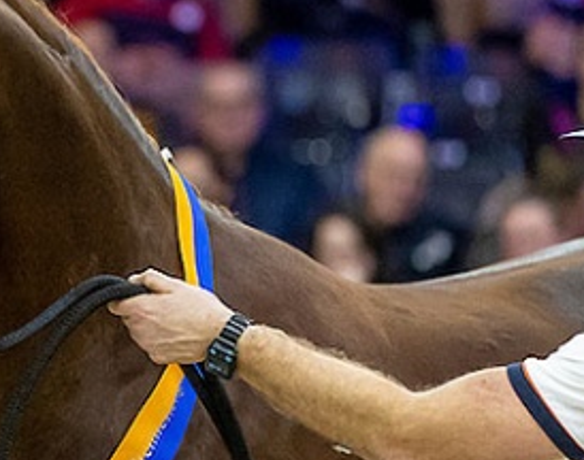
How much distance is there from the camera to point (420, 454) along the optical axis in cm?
679

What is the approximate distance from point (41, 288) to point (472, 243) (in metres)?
7.79

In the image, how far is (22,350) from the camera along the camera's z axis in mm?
8059

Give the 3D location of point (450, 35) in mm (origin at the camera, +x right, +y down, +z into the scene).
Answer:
(680, -835, 19615)

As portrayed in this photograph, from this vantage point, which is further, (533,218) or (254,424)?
(533,218)

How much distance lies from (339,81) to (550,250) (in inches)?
284

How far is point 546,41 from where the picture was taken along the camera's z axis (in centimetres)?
1870

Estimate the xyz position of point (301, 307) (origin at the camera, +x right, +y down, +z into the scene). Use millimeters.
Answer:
(18, 150, 8821)

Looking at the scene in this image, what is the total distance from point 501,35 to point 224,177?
131 inches

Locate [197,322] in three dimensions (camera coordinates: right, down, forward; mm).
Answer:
(-152, 148, 7316)

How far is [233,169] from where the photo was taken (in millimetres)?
16608

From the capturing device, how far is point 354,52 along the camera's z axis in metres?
18.4

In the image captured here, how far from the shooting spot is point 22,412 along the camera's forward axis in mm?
8051

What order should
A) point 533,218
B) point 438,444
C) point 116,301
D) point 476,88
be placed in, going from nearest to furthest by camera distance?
point 438,444 → point 116,301 → point 533,218 → point 476,88

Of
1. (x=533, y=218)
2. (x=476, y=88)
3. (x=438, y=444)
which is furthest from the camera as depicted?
(x=476, y=88)

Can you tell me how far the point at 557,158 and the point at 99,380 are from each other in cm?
824

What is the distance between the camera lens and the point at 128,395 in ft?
26.9

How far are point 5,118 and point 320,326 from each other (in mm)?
1068

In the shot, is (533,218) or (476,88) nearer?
(533,218)

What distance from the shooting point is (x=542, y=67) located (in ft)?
61.0

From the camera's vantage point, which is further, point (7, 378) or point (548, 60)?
point (548, 60)

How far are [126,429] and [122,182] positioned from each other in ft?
1.55

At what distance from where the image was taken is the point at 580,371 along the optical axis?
650cm
